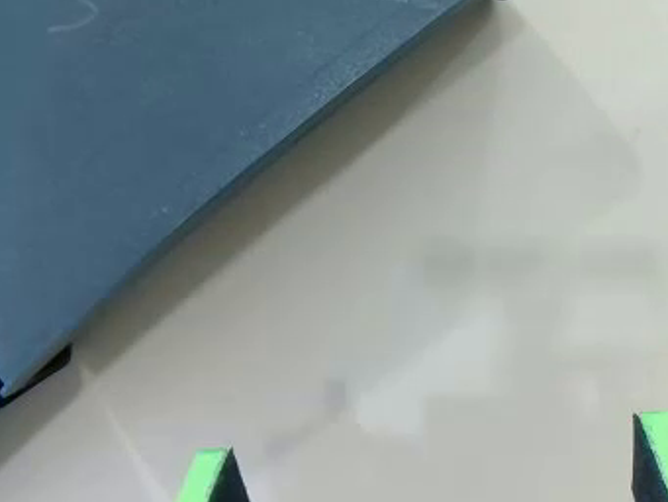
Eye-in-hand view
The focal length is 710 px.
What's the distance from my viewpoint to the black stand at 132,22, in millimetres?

205 millimetres

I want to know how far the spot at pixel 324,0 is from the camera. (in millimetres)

196 millimetres

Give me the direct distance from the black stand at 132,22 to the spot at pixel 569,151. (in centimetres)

15.2 centimetres

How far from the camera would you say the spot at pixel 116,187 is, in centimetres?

21.1 centimetres

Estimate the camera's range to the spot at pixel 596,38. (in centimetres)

23.8 centimetres

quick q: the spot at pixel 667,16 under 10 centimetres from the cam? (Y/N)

N

